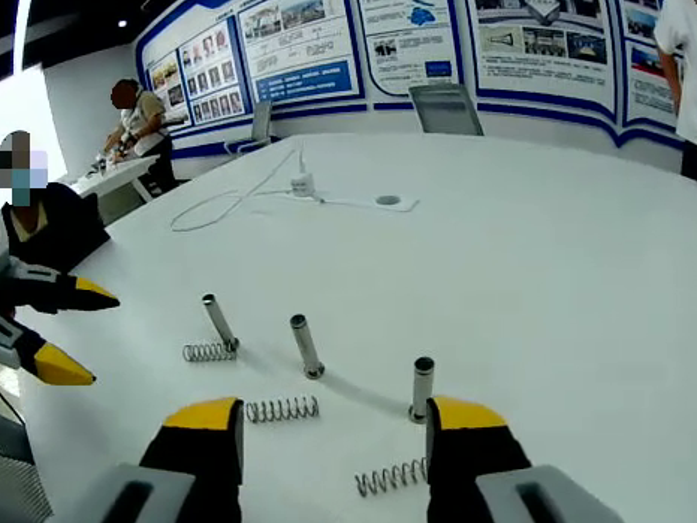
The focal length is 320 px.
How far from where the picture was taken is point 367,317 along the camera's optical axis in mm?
288

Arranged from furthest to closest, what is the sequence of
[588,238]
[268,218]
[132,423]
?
[268,218], [588,238], [132,423]

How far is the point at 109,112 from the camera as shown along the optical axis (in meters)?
3.148

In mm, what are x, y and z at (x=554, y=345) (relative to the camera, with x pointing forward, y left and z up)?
(219, -174, -72)

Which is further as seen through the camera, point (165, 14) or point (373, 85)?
point (165, 14)

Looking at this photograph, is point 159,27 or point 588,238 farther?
point 159,27

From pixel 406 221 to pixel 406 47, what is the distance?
195.3cm

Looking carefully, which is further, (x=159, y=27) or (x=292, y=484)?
(x=159, y=27)

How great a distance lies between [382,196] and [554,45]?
1.834m

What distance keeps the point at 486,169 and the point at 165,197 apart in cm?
83.2

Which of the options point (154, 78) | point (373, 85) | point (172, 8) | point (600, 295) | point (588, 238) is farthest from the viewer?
point (154, 78)

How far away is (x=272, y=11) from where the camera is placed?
199.3cm

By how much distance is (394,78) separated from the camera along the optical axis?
6.404 ft

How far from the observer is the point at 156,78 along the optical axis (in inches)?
125.49

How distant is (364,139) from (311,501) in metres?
1.007

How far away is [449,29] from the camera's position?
154.1 centimetres

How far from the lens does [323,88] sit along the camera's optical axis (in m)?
2.267

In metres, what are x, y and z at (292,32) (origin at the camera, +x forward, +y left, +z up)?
(2.058, 0.444, 1.888)

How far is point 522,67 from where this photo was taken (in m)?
1.461

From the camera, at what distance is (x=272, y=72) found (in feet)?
7.825

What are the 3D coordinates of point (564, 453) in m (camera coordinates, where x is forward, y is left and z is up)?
(0.140, -0.143, -0.126)

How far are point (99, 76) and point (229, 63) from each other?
7.954 feet

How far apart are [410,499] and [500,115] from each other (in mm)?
2157
